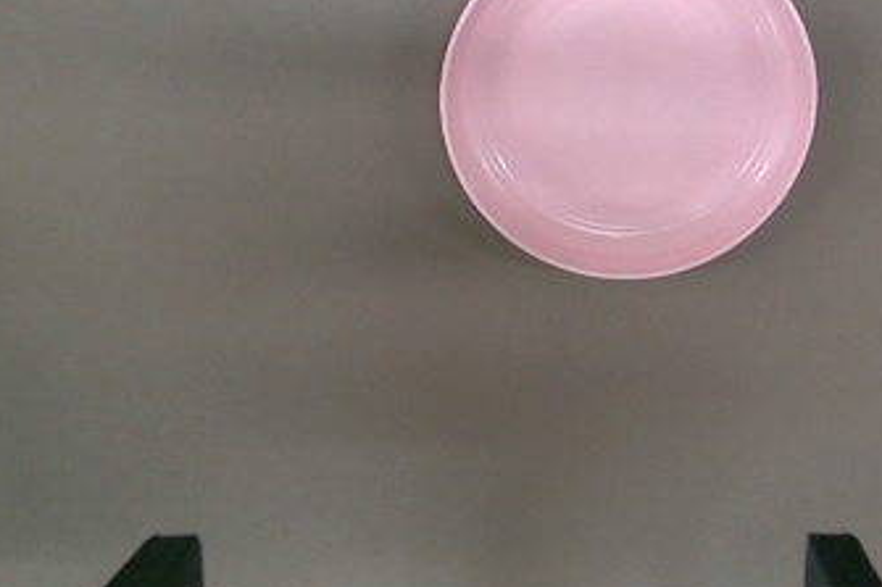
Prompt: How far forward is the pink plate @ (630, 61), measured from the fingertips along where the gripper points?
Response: 39.6 centimeters

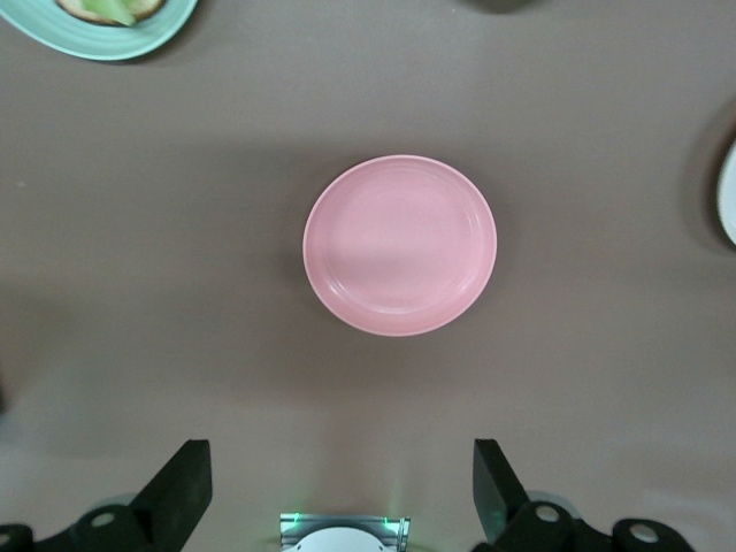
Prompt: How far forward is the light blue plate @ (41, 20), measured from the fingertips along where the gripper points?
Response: 22.7 centimeters

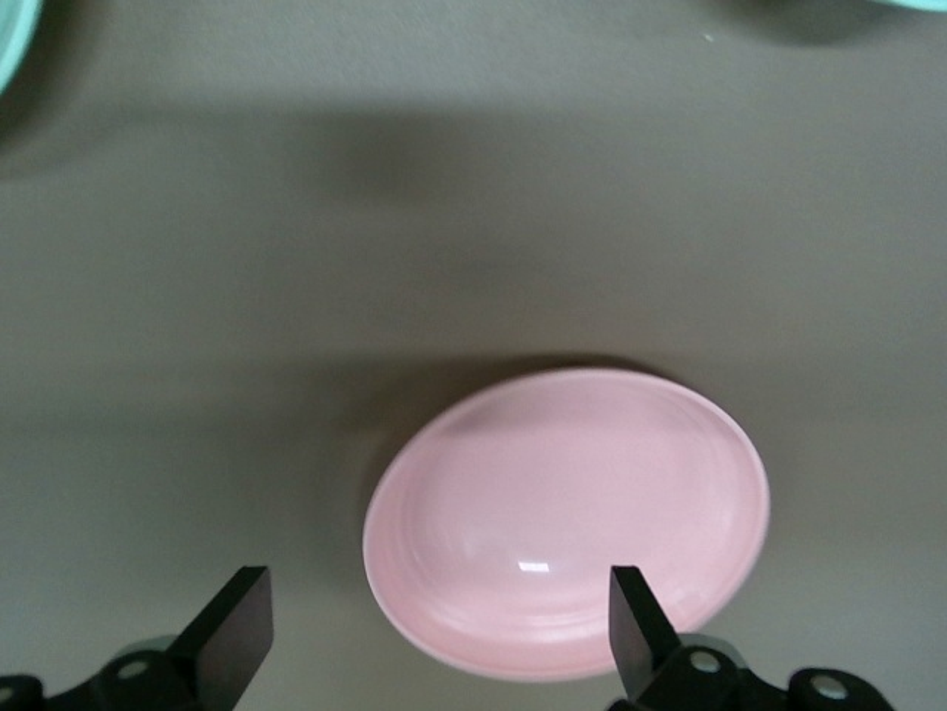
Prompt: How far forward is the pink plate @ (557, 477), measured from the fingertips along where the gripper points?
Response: 12.2 centimeters

